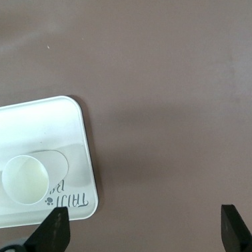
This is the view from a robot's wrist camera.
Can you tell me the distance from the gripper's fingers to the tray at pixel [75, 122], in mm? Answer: 320 mm
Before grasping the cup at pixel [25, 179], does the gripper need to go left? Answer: yes
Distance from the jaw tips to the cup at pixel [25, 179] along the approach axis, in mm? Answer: 247 mm
